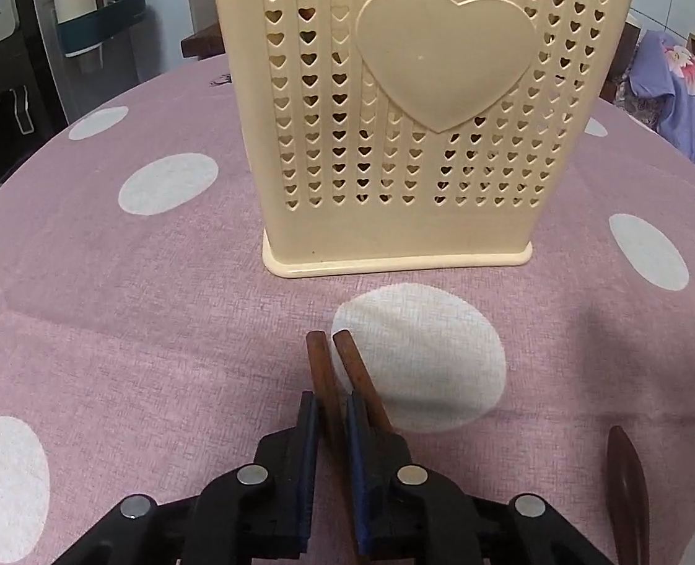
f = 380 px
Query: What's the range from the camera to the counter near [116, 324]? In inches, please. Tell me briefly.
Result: About 5.9 in.
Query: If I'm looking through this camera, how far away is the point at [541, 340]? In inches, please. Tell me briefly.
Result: It's 5.8 in away.
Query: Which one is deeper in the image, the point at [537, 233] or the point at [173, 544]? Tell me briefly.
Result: It would be the point at [537, 233].
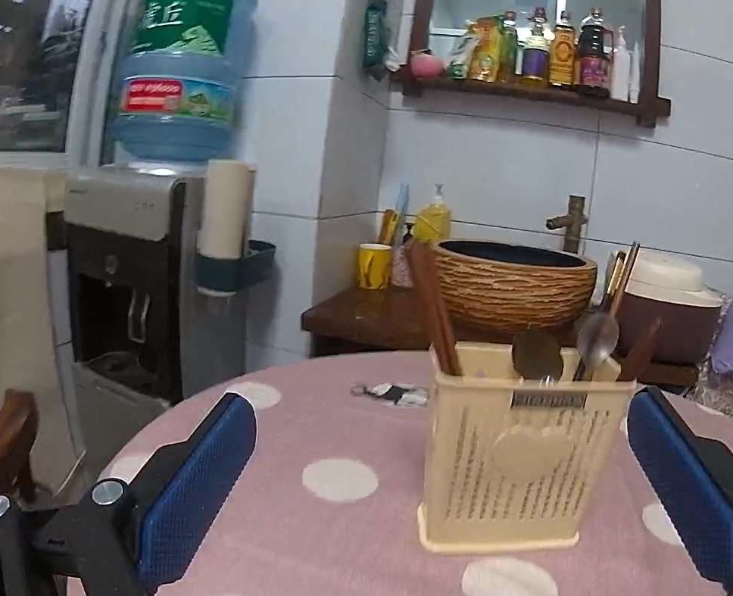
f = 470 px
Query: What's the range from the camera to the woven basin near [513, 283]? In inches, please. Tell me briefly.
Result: About 32.4 in.
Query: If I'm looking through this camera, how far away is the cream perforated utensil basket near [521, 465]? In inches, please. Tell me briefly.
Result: It's 11.7 in away.
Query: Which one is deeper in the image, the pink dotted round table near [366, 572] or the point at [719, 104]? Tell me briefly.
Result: It would be the point at [719, 104].
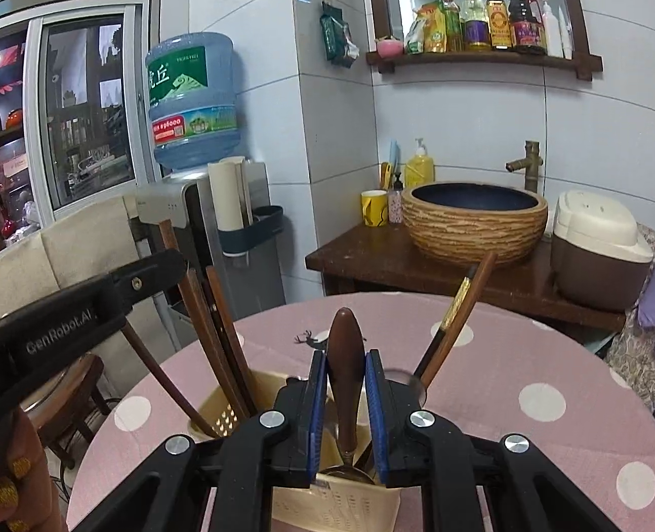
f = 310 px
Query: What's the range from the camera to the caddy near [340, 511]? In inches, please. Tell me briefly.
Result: About 6.5 in.
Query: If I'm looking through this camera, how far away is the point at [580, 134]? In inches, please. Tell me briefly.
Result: It's 25.5 in away.
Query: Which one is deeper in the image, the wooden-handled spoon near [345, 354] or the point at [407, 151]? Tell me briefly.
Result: It would be the point at [407, 151].
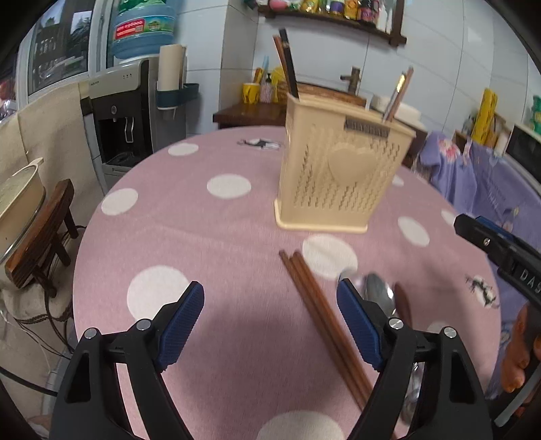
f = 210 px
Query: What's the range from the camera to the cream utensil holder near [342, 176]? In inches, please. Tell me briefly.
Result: About 8.3 in.
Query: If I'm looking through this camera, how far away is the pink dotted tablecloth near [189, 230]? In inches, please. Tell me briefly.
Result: It's 9.5 in away.
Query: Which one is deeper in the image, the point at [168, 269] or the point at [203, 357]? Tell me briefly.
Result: It would be the point at [168, 269].
